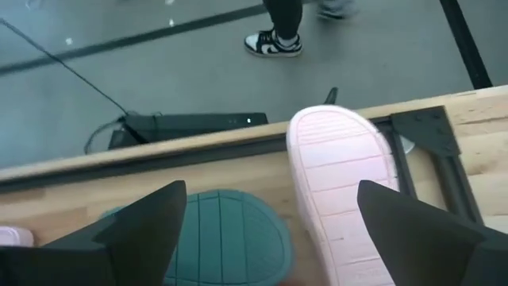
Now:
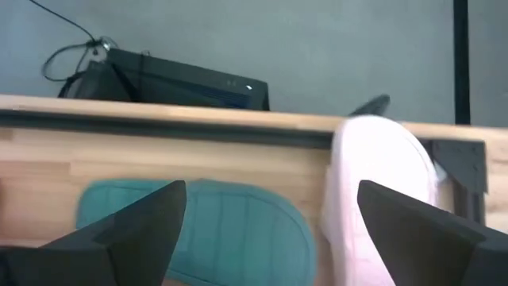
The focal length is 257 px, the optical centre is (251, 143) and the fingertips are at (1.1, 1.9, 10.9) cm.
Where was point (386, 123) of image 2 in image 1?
[331, 109]
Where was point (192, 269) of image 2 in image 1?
[179, 271]
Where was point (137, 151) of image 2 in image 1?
[138, 185]
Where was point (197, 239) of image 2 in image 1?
[183, 242]
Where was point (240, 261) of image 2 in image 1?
[219, 258]
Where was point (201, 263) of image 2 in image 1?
[187, 264]
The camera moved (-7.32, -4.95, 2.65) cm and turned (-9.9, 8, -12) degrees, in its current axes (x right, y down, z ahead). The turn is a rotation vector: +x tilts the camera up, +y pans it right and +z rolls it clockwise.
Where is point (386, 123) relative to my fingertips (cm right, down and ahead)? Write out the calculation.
Same point in image 1: (331, 109)
Lens distortion: small
Without the rotation = (331, 109) rotated by (9.9, -8, 12) degrees = (305, 79)
Parallax in x = 305 − 386 = -81 px
Pixels from centre = 305 − 251 = 54 px
Depth = (focal length × move right − pixels from centre × move ahead) ÷ parallax = (257 × (-7.32) − 54 × 2.65) ÷ (-81) = (-1881.24 − 143.1) ÷ (-81) = -2024.34 ÷ (-81) = 25.0 cm
Right of the camera = (x − centre x) × depth ÷ focal length = (386 − 251) × 25.0 ÷ 257 = 13.1 cm
Down from the camera = (y − centre y) × depth ÷ focal length = (123 − 143) × 25.0 ÷ 257 = -1.9 cm
From the fingertips = (right, down, depth) − fingertips = (13.1, -1.9, 25.0) − (1.1, 1.9, 10.9) = (12.0, -3.8, 14.1) cm
Would the fingertips close on that exact spot? no
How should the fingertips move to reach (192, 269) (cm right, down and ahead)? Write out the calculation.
Same point in image 1: (179, 271)
Lens distortion: small
Without the rotation = (179, 271) rotated by (9.9, -8, 12) degrees = (124, 204)
Parallax in x = 124 − 192 = -68 px
Pixels from centre = 124 − 251 = -127 px
Depth = (focal length × move right − pixels from centre × move ahead) ÷ parallax = (257 × (-7.32) − (-127) × 2.65) ÷ (-68) = (-1881.24 − (-336.55)) ÷ (-68) = -1544.69 ÷ (-68) = 22.7 cm
Right of the camera ≈ -5.3 cm
Down from the camera ≈ 11.2 cm
From the fingertips = (right, down, depth) − fingertips = (-5.3, 11.2, 22.7) − (1.1, 1.9, 10.9) = (-6.4, 9.3, 11.8) cm
Would the fingertips close on that exact spot? no
